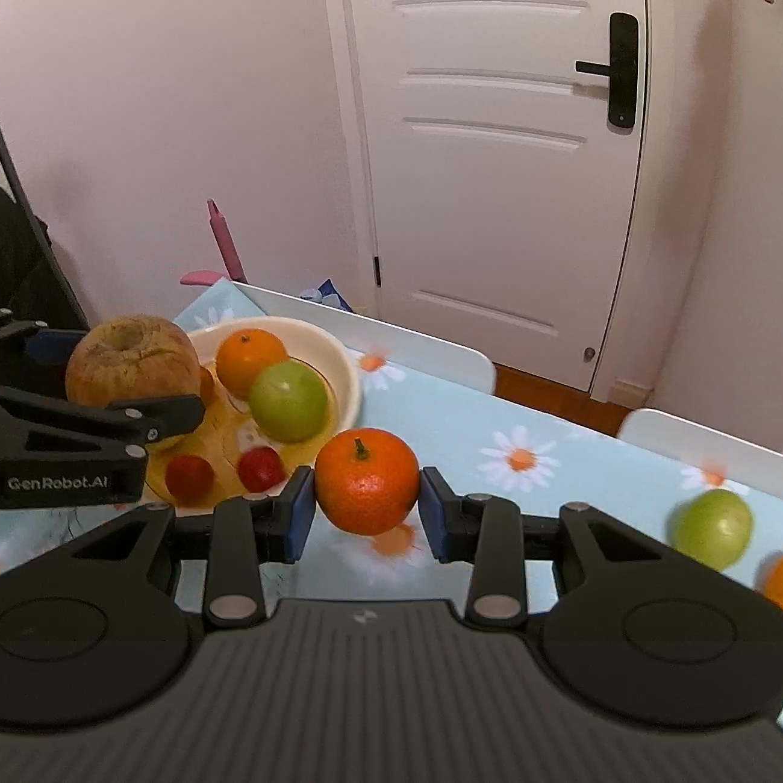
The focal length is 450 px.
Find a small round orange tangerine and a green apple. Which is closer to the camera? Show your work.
Small round orange tangerine: at (248, 352), depth ≈ 32.7 cm
Green apple: at (288, 395), depth ≈ 28.3 cm
Compare the depths: 28.3 < 32.7
Closer: green apple
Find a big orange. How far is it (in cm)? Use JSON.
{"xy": [365, 471], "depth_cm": 12.6}
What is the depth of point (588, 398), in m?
1.296
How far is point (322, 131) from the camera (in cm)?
110.7
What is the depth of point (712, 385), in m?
0.567
